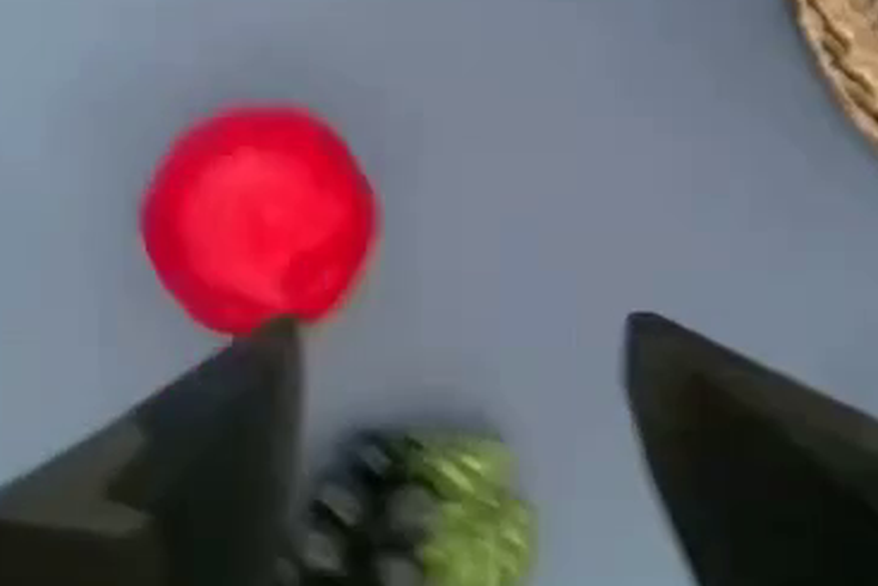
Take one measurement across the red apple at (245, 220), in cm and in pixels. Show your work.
Physical size ≈ 6.3 cm
Opposite edges: (145, 241), (374, 194)
Size in the image = sqrt((374 - 145)^2 + (241 - 194)^2) = 234 px
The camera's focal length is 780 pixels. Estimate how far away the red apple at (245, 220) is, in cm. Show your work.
Depth = focal length * physical size / size in the image = 780 * 6.3 / 234 = 21.0 cm
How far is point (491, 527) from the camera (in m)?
0.25
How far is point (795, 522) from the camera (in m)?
0.07
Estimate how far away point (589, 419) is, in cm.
29.7
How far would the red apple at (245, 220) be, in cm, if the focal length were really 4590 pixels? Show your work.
Depth = focal length * physical size / size in the image = 4590 * 6.3 / 234 = 123.6 cm
